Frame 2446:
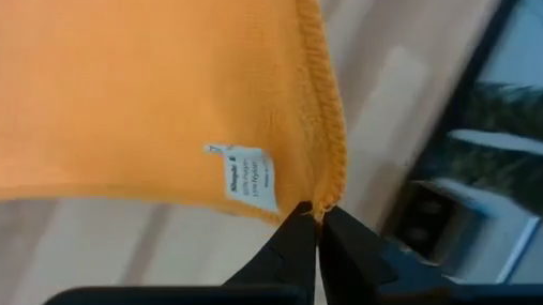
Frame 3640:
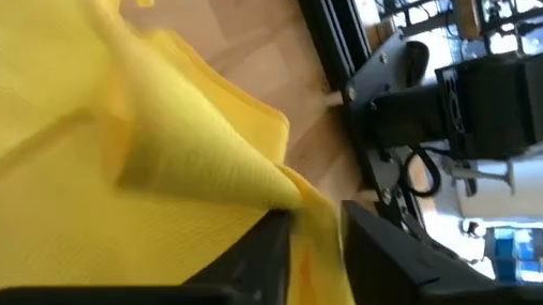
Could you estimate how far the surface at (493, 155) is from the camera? Looks like 10.6 in.
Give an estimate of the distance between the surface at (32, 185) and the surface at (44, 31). Approximately 2.4 in.
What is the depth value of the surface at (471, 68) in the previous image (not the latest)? The depth is 9.2 in.
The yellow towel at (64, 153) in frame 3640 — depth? 5.4 in.
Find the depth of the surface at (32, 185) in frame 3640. 5.0 in or so.
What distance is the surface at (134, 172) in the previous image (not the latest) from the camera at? Maybe 7.0 in.
